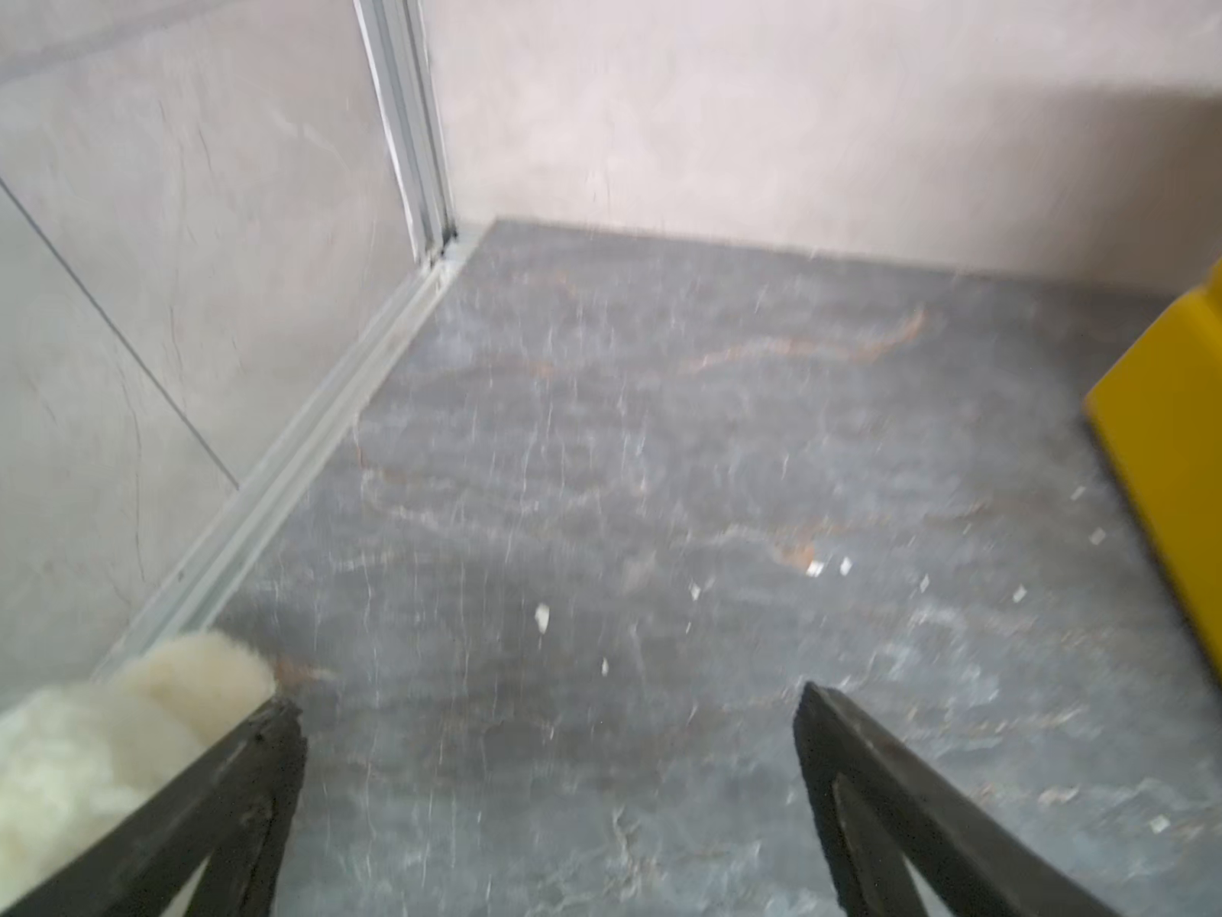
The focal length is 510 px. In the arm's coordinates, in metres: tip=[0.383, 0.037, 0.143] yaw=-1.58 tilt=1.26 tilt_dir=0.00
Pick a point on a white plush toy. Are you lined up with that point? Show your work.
White plush toy: at (57, 779)
Where the gripper would land if lowered vertically: (561, 852)
Gap right in the image ≈ -0.118 m
Gap up in the image ≈ 0.001 m
Image right, in the arm's axes = (cos(yaw), sin(yaw)) = (cos(-1.58), sin(-1.58)) = (-0.009, -1.000)
Image up, in the arm's axes = (-sin(yaw), cos(yaw)) = (1.000, -0.009)
Move = gap right × image right + gap up × image up = -0.118 × (-0.009, -1.000) + 0.001 × (1.000, -0.009) = (0.002, 0.118) m
Goal = tip + move = (0.383, 0.037) + (0.002, 0.118) = (0.385, 0.155) m
Length of the move = √(0.002² + 0.118²) = 0.118 m
Lined up (within 0.02 m)? 0.118 ≥ 0.02, so no
